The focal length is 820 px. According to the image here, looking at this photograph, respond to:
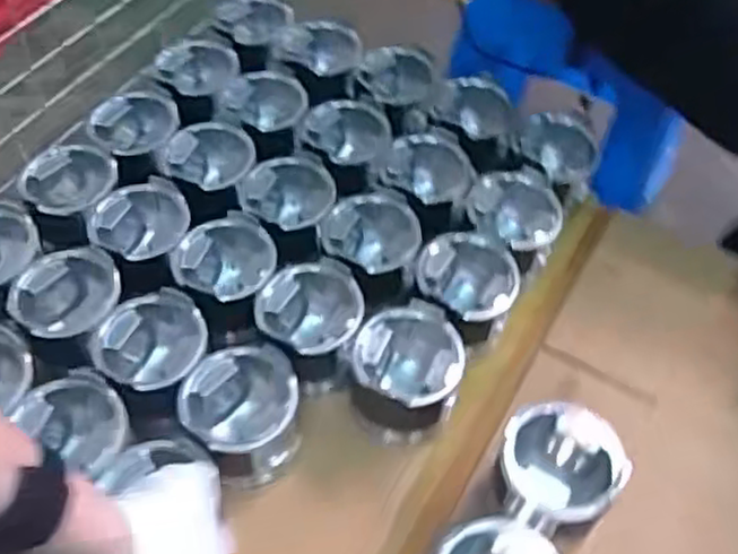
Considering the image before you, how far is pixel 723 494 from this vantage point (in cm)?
75.9

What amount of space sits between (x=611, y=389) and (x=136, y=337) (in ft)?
1.532

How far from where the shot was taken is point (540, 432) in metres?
0.727

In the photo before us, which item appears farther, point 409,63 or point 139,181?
point 409,63

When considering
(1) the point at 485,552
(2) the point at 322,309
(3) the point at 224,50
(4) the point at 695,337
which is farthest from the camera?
(3) the point at 224,50

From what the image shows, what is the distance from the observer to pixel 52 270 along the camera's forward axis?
0.781m

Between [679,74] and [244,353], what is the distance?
590mm

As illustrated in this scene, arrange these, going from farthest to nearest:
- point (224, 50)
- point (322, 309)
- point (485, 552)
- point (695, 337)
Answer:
point (224, 50), point (695, 337), point (322, 309), point (485, 552)

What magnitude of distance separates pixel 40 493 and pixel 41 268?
0.327 metres

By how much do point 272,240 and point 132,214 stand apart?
0.155 meters

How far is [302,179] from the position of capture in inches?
34.32

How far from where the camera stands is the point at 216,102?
93.1 centimetres

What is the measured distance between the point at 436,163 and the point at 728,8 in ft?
1.097

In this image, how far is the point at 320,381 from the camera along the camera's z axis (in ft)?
2.500

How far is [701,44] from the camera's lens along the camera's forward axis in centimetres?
88.7

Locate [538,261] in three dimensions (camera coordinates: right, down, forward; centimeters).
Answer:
(18.0, -1.6, 86.9)

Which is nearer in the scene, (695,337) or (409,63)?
(695,337)

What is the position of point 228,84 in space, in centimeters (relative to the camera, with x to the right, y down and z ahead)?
(-16.3, -22.4, 95.0)

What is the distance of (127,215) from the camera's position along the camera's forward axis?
83.7 centimetres

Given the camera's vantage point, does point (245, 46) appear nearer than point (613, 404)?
No

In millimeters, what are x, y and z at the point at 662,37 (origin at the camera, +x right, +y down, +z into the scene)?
(327, -266, 913)

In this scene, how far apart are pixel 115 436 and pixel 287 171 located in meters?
0.327

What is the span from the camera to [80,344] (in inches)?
29.37
